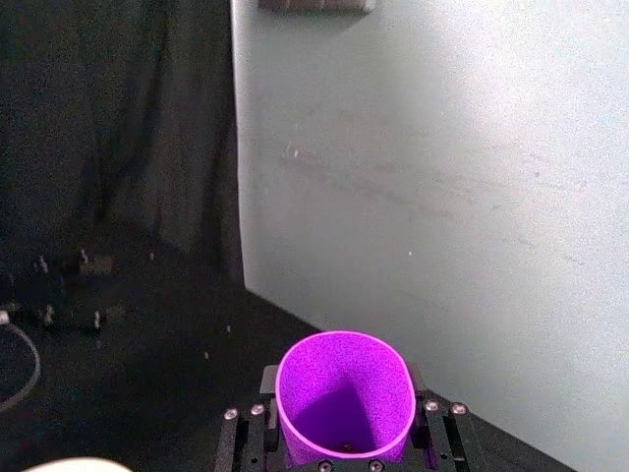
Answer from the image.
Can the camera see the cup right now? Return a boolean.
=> True
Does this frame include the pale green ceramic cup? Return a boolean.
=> False
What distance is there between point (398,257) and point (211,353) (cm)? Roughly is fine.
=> 45 cm.
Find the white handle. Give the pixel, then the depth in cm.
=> I can't see the white handle here.
